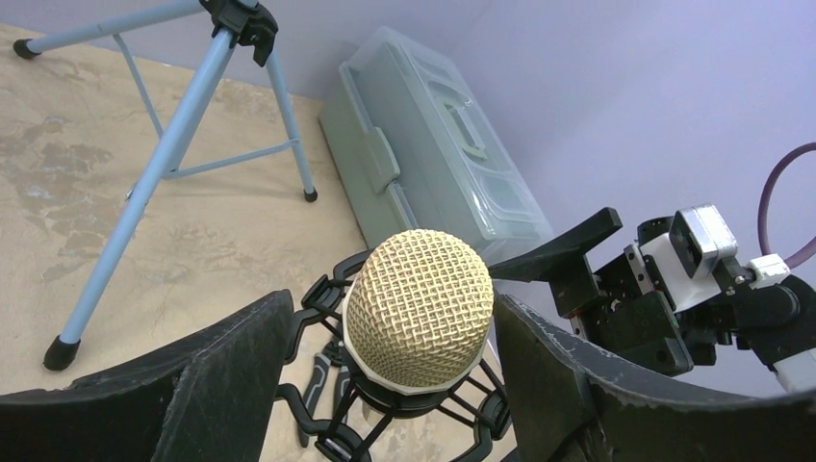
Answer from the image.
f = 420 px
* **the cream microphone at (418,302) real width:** 0.045 metres.
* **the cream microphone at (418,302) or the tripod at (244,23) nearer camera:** The cream microphone.
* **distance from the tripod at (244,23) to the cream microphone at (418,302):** 0.305 metres.
